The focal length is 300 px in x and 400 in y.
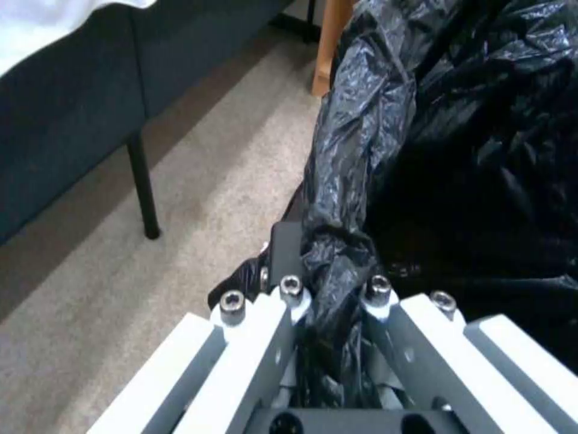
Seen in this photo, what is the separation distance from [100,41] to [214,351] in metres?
0.35

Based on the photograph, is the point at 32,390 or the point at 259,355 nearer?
the point at 259,355

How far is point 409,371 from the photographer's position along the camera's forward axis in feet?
0.27

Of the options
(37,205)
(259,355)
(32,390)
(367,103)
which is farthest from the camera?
(32,390)

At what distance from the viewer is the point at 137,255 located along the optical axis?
54.1cm

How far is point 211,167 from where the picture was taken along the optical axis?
0.70 meters

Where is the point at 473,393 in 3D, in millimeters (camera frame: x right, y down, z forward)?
(38, 27, 60)

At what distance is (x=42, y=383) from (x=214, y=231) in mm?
306

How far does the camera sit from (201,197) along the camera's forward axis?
644 mm

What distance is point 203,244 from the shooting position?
57.3cm

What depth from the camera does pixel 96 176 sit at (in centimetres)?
63.7

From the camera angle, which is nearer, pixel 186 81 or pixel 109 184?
pixel 186 81

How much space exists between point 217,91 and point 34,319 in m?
0.63

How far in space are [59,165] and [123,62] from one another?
0.393ft

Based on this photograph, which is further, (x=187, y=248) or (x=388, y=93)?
(x=187, y=248)

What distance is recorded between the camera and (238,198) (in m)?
0.66

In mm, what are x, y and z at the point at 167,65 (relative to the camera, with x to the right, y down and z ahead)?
(-182, -172, 448)

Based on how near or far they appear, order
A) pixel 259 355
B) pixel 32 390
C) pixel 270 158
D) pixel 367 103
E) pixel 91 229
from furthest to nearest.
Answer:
pixel 270 158 > pixel 91 229 > pixel 32 390 > pixel 367 103 > pixel 259 355

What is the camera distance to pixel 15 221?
29.7 cm

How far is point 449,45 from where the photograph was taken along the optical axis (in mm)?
163

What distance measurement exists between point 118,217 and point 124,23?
1.061ft

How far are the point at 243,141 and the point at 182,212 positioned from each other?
0.771 feet

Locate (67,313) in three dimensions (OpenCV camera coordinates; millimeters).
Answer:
(-343, 114, 459)
